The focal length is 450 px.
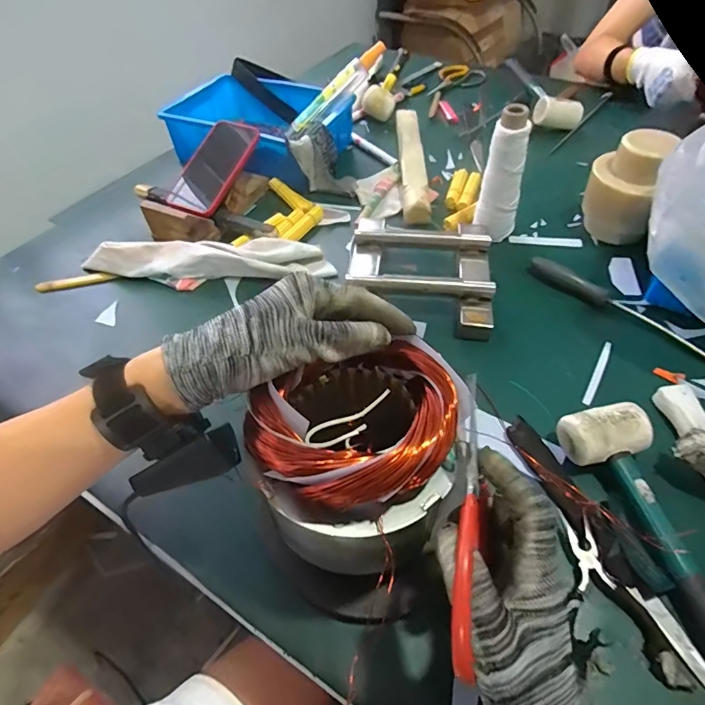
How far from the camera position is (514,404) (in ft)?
1.598

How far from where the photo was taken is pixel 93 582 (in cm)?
105.0

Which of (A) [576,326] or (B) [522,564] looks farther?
(A) [576,326]

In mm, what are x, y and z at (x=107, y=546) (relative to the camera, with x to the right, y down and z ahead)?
(-578, 457, 1069)

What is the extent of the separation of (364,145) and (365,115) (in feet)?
0.376

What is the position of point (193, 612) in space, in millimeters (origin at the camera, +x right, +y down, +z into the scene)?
(-363, 595, 1035)

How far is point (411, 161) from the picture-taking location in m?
0.727

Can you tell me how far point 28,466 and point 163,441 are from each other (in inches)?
3.06

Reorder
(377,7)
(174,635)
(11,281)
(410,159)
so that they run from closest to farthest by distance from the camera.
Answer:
(11,281) → (410,159) → (174,635) → (377,7)

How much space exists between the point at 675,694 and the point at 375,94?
0.919 m

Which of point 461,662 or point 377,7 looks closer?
point 461,662

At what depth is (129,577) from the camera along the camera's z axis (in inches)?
41.82

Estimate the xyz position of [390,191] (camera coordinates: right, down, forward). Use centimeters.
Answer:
(5.9, -25.3, 71.1)

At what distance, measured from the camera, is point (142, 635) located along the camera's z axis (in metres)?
1.024

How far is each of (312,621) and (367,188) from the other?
0.593 m

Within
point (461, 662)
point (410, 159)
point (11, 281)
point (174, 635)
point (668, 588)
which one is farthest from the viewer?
point (174, 635)

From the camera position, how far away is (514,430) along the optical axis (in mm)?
439

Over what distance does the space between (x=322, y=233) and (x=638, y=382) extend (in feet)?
1.495

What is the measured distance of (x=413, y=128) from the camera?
0.815 m

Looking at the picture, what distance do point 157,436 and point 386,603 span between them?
0.716ft

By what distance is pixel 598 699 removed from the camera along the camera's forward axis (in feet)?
1.056

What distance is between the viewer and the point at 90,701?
51.5cm

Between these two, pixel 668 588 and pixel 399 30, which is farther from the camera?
pixel 399 30
